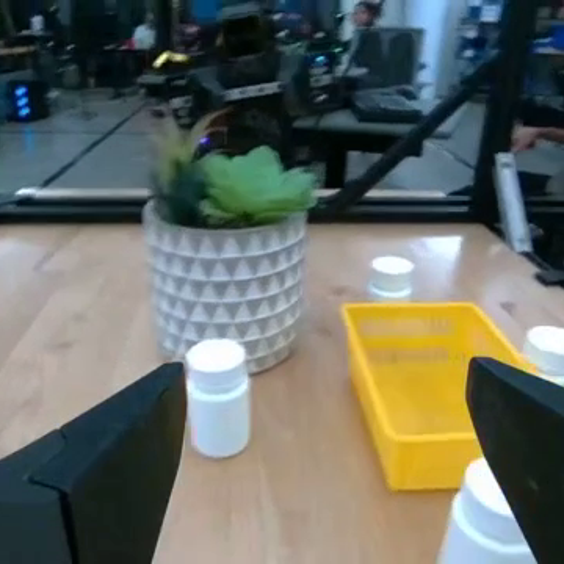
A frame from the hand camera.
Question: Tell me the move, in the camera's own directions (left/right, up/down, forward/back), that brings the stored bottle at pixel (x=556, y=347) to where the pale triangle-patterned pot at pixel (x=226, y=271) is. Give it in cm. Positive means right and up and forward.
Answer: (-22.2, +5.1, +3.7)

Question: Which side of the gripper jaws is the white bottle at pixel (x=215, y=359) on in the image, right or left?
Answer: left

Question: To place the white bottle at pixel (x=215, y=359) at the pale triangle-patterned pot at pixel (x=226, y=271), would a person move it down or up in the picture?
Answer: up

